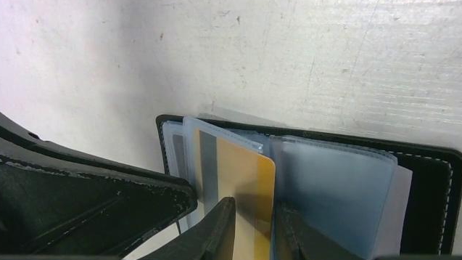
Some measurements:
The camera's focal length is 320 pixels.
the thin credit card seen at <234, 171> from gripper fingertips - 0.7 inches.
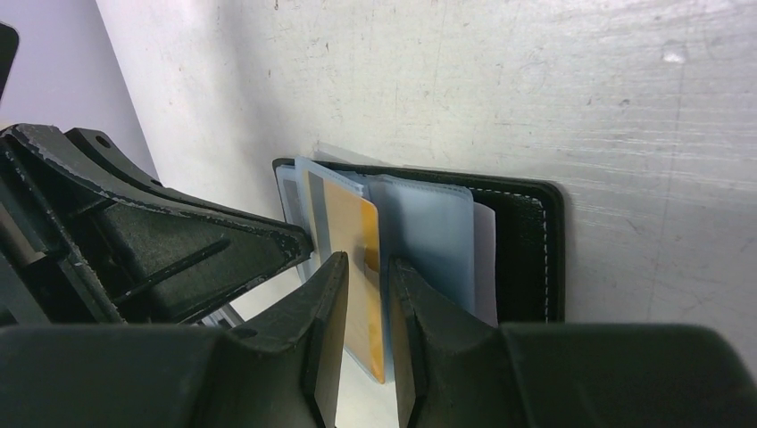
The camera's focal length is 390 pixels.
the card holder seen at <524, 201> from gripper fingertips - 2.7 inches.
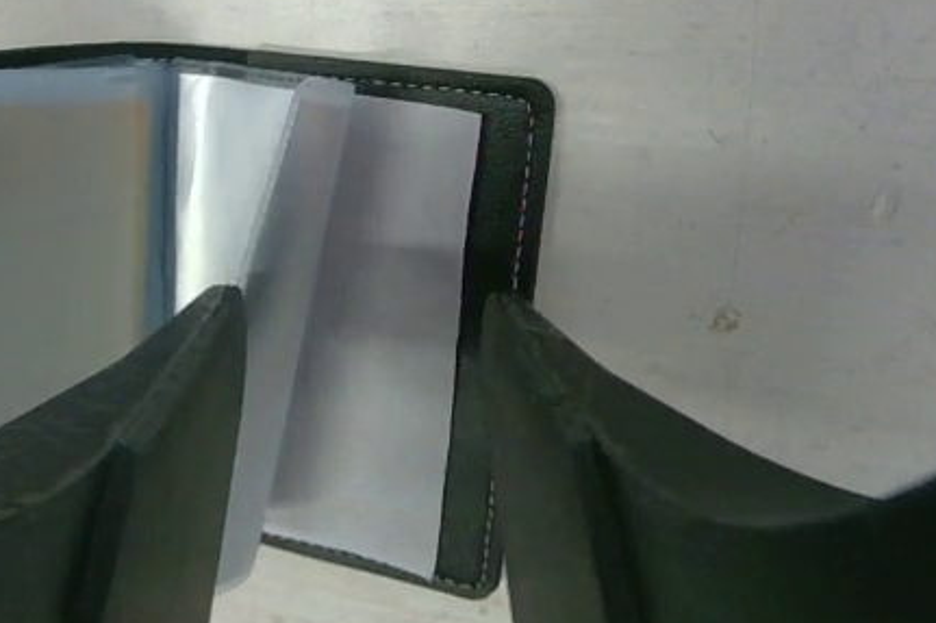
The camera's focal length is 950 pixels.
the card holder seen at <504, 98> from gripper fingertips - 1.8 inches.
